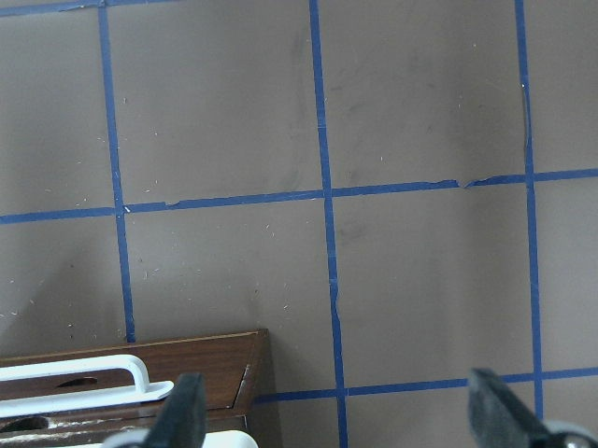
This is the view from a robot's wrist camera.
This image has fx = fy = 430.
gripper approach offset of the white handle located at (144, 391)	0.210 metres
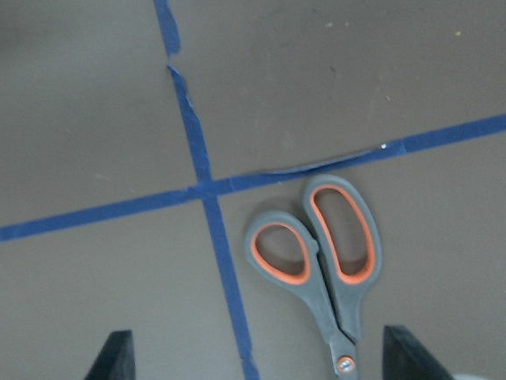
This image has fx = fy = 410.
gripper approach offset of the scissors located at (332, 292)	0.087 metres
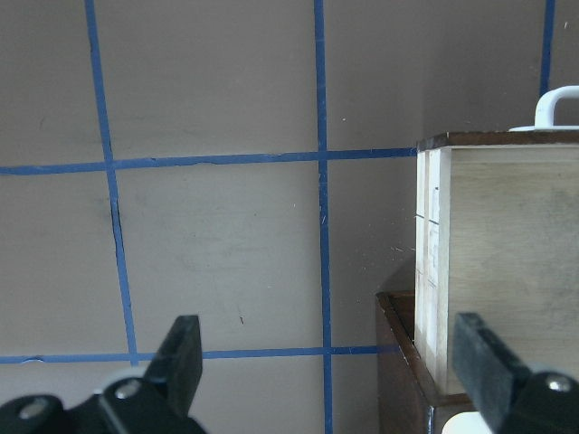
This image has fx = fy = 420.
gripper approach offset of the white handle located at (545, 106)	0.184 metres
